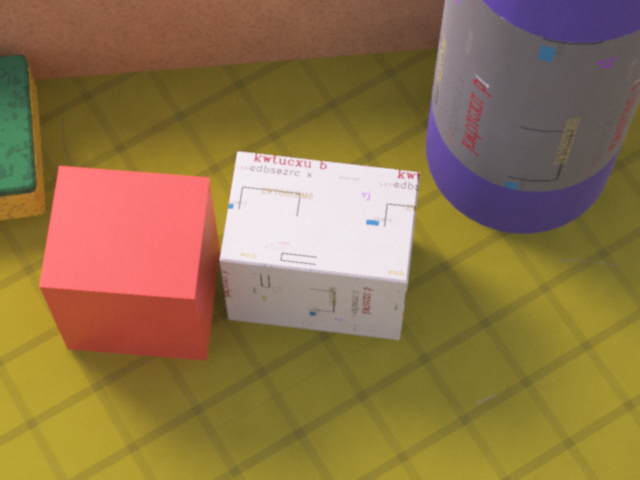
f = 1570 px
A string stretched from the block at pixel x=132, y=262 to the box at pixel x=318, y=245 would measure 66 mm.
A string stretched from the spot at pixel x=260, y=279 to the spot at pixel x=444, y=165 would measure 93 mm.
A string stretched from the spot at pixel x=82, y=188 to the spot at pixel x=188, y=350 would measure 78 mm.
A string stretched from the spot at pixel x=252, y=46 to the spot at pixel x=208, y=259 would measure 108 mm.
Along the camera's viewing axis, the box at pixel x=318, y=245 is 556 mm out.
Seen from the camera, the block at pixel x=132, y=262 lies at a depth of 548 mm.
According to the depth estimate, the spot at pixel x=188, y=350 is 595 mm from the camera.
